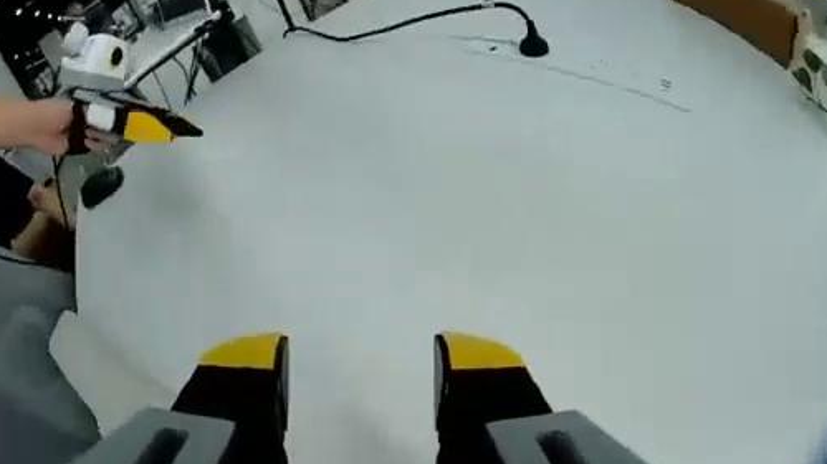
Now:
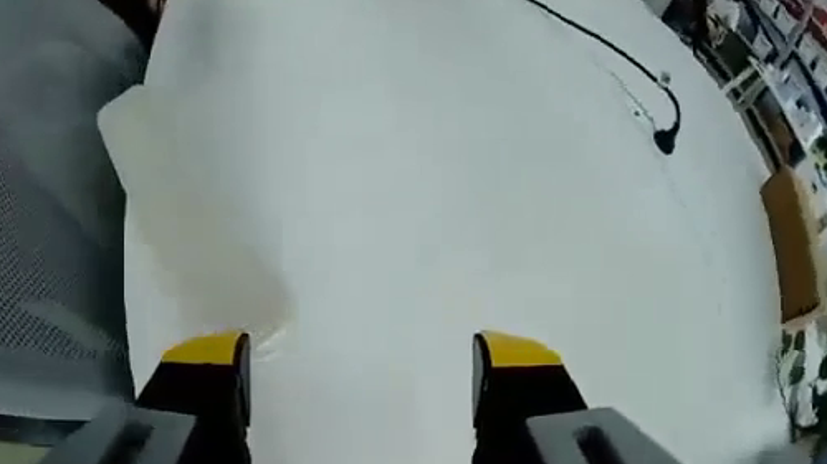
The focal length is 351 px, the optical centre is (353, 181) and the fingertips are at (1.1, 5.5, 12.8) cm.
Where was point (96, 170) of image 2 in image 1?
[70, 395]
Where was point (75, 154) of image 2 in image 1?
[58, 389]
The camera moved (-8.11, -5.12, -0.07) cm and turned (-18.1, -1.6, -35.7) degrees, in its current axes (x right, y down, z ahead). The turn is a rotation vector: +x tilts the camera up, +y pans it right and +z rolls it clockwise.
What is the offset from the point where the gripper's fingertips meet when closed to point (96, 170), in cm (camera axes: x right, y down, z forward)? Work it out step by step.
Same point in image 1: (70, 395)
Lens distortion: too large to triangulate
Depth ~ 23.8 cm
Right of the camera ~ -21.7 cm
Down from the camera ~ -0.9 cm
From the fingertips = (right, down, depth) - fingertips = (-21.7, -0.9, 23.8) - (1.1, 5.5, 12.8) = (-22.8, -6.4, 11.0) cm
Would closing now pinch that exact spot? no
